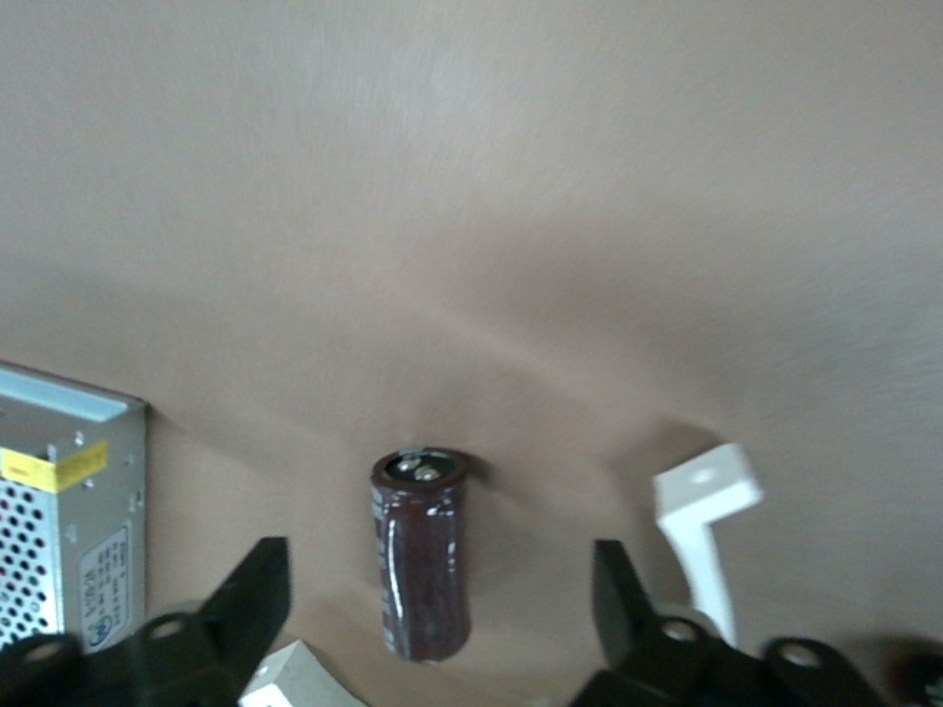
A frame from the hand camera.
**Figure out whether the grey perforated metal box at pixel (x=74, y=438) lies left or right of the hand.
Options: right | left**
left

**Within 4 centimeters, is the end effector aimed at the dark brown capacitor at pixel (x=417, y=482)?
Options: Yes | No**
Yes

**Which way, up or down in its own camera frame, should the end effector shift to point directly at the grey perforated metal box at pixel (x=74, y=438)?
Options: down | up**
up

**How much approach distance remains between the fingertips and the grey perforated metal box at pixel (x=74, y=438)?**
1.5 centimeters

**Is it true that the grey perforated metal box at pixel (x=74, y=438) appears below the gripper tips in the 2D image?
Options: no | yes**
no

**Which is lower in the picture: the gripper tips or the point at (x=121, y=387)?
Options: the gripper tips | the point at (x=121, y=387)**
the gripper tips

